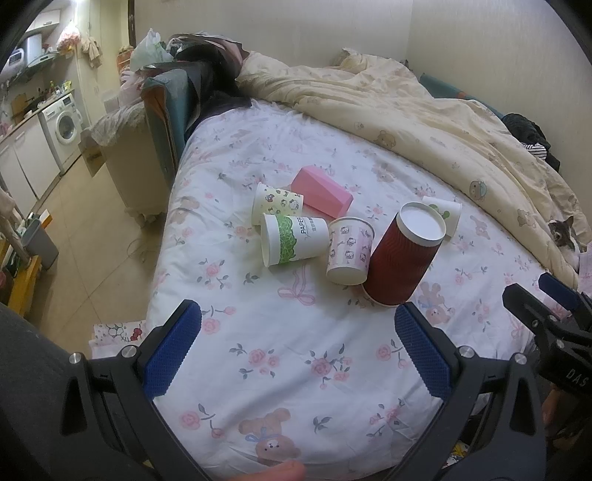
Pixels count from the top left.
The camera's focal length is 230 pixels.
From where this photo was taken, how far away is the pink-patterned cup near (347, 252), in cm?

27.3

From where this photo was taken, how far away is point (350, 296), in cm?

29.2

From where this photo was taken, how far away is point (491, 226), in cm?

39.2

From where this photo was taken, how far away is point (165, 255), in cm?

29.2

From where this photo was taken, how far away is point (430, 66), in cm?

110.2

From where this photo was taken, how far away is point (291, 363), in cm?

21.8

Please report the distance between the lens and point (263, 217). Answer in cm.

28.8

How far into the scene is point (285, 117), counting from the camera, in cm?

67.9

